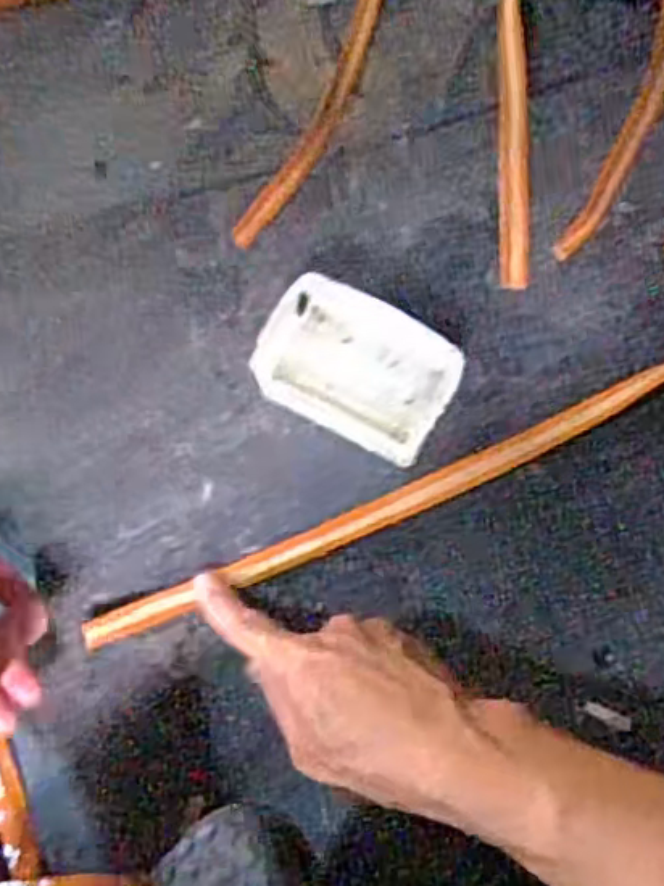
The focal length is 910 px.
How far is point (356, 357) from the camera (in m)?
0.47
